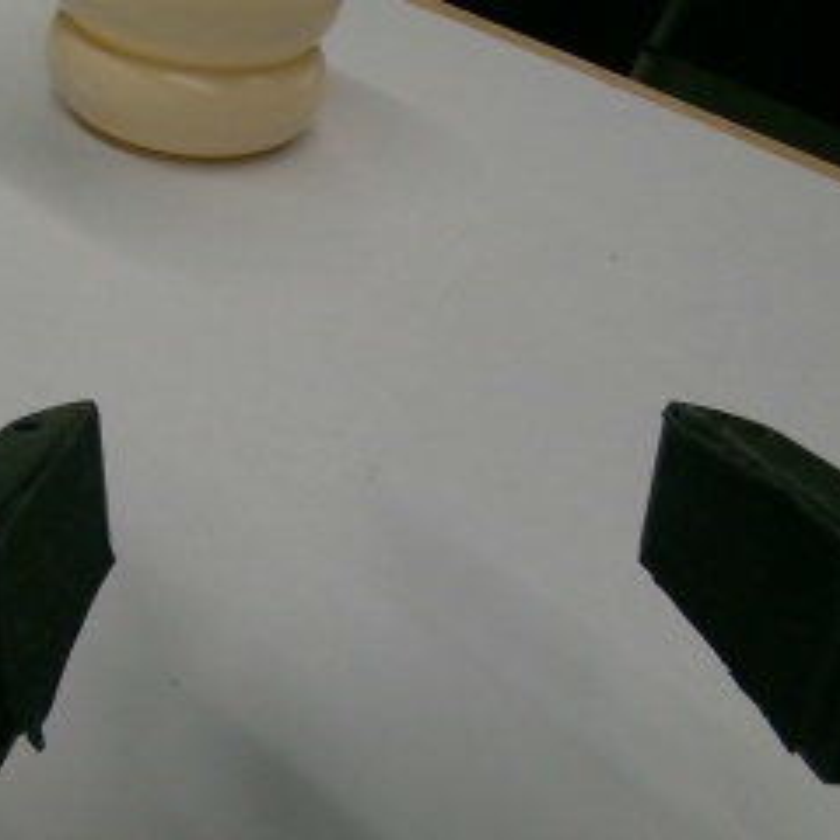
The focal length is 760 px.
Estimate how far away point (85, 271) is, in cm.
21.9
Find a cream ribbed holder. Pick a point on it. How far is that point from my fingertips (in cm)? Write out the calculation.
Where the fingertips would meet: pixel (370, 464), depth ≈ 11.2 cm
Cream ribbed holder: pixel (190, 75), depth ≈ 24.7 cm
Forward = object depth - fingertip depth = 24.7 - 11.2 = 13.5 cm
Right of the fingertips ≈ -4.8 cm
Down from the fingertips ≈ -11.8 cm
Total distance = sqrt(forward^2 + right^2 + down^2) = sqrt(13.5^2 + (-4.8)^2 + (-11.8)^2) = 18.6 cm
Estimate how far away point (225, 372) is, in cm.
20.1
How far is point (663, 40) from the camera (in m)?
1.496
